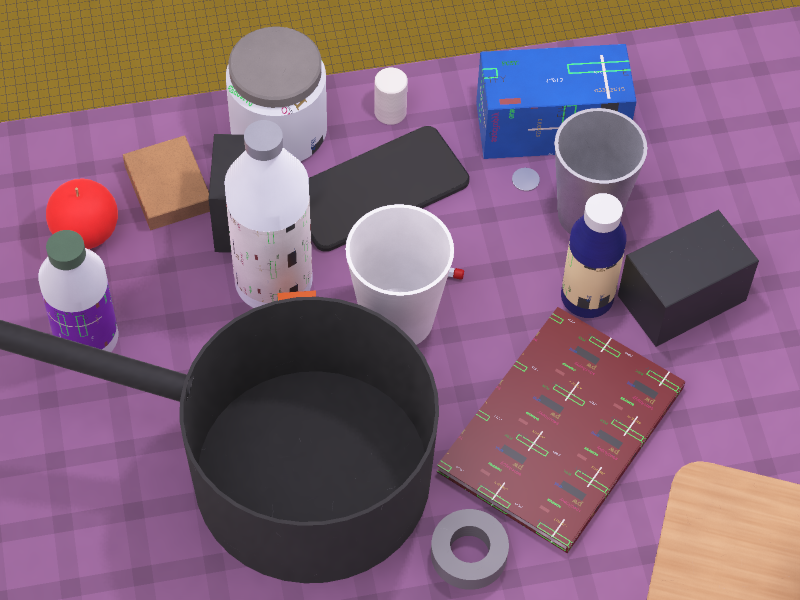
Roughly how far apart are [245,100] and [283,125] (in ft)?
0.130

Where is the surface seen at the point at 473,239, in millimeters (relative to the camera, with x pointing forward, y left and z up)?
(1727, -65, 53)

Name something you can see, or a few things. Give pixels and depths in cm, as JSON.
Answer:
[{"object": "pot", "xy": [292, 431], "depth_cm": 162.0}, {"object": "bottle", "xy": [268, 218], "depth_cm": 156.1}]

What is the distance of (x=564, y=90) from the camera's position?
172.0 centimetres

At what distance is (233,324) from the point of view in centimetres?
154.5

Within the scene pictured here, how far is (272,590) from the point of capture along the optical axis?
61.03 inches

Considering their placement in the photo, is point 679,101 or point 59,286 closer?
point 59,286

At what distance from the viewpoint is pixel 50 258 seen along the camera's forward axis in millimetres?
1545

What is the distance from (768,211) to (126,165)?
0.574m

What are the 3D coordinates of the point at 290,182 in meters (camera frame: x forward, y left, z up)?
(1.553, 0.087, 0.093)

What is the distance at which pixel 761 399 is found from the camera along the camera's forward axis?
1.648m

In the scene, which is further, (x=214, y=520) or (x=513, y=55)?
(x=513, y=55)

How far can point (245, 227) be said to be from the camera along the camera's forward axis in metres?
1.579

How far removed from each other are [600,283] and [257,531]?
0.369 meters

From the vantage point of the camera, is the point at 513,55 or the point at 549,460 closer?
the point at 549,460

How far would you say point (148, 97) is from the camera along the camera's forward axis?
2.844 metres

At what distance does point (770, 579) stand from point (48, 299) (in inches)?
24.07

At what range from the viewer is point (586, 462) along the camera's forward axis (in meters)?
1.600
